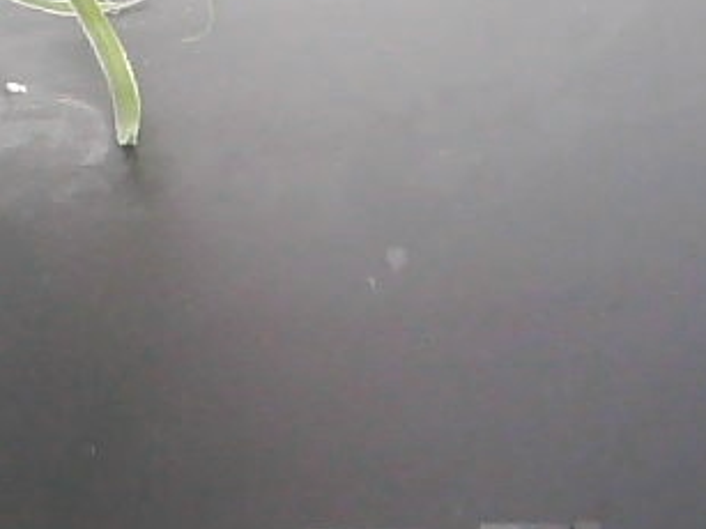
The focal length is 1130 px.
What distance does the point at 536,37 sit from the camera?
0.55 meters

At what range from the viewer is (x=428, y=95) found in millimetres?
519

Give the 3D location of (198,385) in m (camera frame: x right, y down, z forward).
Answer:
(-0.049, 0.039, 0.367)

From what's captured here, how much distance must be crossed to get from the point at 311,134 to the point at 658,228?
6.79 inches

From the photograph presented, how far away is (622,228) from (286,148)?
16.3 cm

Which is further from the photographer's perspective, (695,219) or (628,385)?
(695,219)

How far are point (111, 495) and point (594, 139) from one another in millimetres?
239

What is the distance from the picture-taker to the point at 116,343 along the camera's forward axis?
396mm

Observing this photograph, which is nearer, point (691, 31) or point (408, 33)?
point (691, 31)

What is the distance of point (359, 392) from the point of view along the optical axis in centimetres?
35.0

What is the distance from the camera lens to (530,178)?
0.44 metres

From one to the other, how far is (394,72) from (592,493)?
0.970 feet

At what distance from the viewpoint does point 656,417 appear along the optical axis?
1.033ft

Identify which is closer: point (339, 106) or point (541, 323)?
point (541, 323)

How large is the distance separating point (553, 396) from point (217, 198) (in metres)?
0.19

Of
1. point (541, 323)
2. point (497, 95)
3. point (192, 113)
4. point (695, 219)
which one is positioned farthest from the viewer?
point (192, 113)

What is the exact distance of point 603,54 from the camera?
524 mm

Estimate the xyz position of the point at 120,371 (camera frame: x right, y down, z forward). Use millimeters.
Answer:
(-76, 35, 381)

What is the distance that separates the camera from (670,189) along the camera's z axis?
0.41m

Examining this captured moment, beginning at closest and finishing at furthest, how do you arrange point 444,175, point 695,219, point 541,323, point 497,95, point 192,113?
point 541,323, point 695,219, point 444,175, point 497,95, point 192,113

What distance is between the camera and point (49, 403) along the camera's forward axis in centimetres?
37.4

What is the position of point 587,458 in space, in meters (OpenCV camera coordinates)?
(0.065, 0.054, 0.307)

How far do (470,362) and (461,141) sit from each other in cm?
14.9
